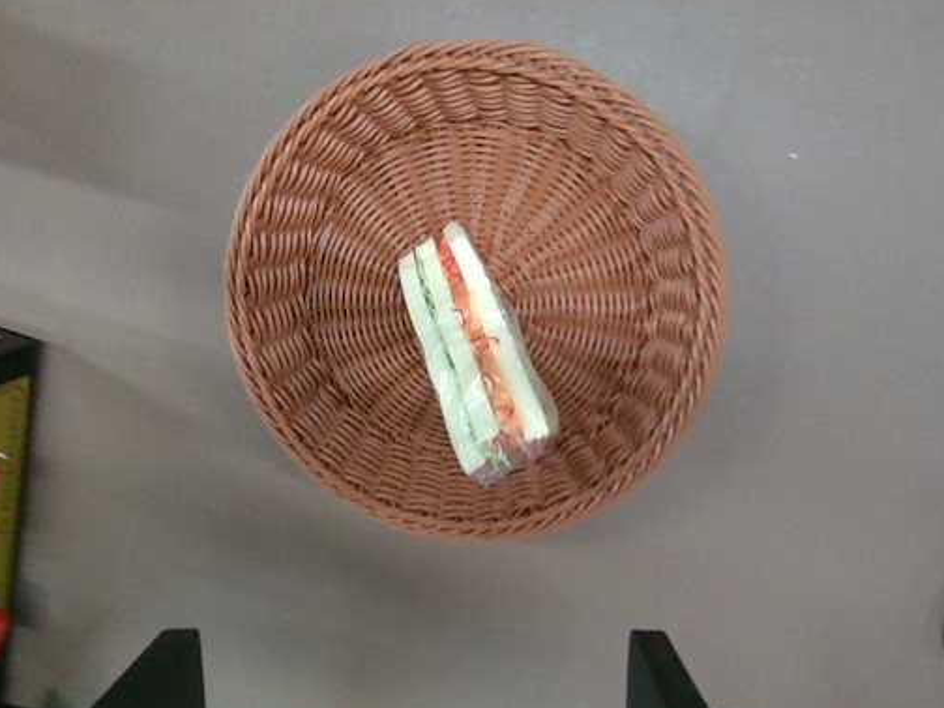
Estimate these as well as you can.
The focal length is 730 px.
**need width of the basket
Give it in mm. A rough figure will do. Answer in a sentence.**
I'd say 290 mm.

**How far is the basket from me, looking through this camera? Give it in mm. A rough figure will do. Answer in a sentence.**
That's 436 mm.

